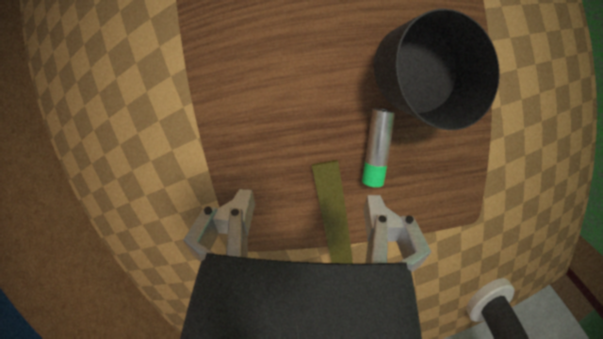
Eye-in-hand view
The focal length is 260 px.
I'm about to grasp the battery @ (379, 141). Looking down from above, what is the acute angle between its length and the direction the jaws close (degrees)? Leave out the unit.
88
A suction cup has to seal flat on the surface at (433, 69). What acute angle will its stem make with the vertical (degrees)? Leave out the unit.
0
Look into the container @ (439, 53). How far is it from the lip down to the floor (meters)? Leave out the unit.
0.066
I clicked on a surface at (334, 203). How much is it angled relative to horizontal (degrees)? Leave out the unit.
0
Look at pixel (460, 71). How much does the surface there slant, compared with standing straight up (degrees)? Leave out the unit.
3
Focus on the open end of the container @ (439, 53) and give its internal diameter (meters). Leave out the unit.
0.084
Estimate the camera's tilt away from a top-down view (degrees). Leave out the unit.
22
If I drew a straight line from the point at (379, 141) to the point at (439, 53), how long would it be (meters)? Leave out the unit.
0.105
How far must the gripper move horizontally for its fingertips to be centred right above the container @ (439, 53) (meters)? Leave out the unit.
0.126
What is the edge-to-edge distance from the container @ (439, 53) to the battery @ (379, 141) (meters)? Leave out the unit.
0.004
